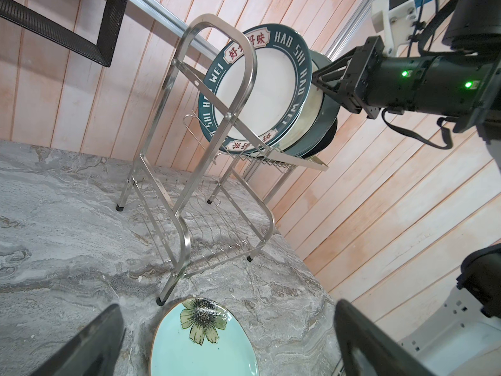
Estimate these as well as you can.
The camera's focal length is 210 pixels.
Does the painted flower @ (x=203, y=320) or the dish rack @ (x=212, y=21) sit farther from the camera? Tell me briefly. It's the painted flower.
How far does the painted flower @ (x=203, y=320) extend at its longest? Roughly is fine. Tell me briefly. Roughly 0.09 metres at its longest.
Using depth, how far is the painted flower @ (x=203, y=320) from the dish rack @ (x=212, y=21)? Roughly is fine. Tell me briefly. My estimate is 0.46 metres.
